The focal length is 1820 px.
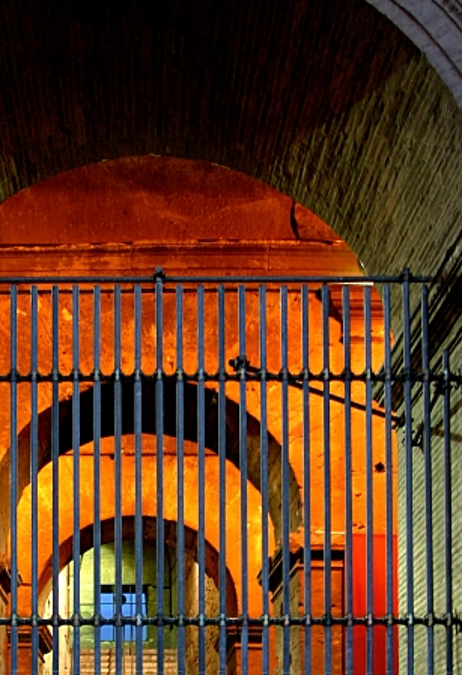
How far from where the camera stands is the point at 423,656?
13326 mm

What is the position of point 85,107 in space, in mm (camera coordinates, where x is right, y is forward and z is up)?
(-1186, 14848, 1866)

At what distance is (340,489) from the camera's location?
19.1 meters

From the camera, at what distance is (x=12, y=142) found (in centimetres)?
1491

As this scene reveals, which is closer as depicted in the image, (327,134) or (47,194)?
(327,134)

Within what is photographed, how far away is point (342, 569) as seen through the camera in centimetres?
1879

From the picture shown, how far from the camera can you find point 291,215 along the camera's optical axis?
787 inches

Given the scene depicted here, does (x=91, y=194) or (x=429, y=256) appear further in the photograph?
(x=91, y=194)

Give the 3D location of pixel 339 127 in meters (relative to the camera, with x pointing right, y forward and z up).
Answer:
(0.84, 14.27, 1.63)

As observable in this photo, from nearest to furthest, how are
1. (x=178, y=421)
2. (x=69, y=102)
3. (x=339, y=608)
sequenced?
(x=178, y=421) → (x=69, y=102) → (x=339, y=608)

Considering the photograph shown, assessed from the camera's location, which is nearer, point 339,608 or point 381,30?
point 381,30

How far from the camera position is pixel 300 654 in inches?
734

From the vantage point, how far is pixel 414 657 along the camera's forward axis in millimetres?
13355

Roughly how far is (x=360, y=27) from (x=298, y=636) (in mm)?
7824

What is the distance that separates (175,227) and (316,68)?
6649 millimetres

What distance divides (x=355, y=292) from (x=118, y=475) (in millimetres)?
5941

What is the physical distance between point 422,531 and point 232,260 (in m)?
7.34

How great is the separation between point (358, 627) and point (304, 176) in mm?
5253

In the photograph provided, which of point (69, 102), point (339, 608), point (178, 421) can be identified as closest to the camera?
point (178, 421)

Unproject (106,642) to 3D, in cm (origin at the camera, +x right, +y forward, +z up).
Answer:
(-250, 3619, -613)

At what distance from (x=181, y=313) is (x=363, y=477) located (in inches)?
252

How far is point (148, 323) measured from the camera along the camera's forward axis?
1977cm

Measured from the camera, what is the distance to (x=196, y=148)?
15.7 metres
